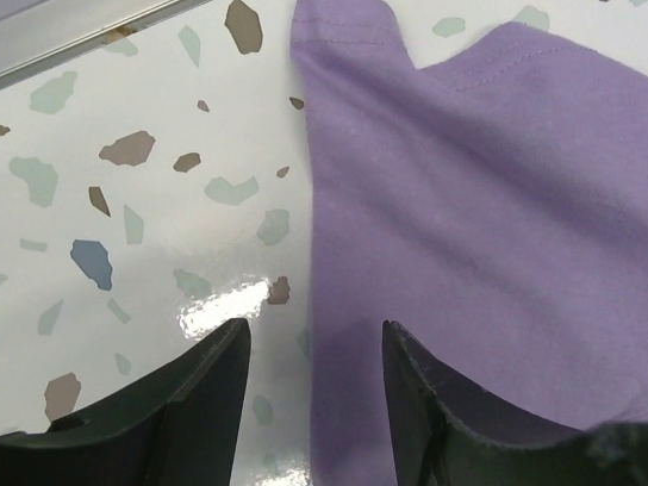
**Which is nearer in depth, the point at (113, 261) or the point at (203, 386)?**
That's the point at (203, 386).

**Distance between the point at (284, 285) and the point at (58, 178) please
Roughly is fine.**
About 9 centimetres, straight-line.

**Camera-to-point at (284, 285) range? Roughly is fine.**
The camera is 17 centimetres from the point at (284, 285).

**How far does the point at (58, 178) lie from the point of view of this shot? Roughly is fine.**
About 18 centimetres.

**So how far away from us is the point at (340, 136) in this picture? Roughly is fine.**
Around 17 centimetres.

**is the point at (98, 234) further away than 8 centimetres from cam**
yes

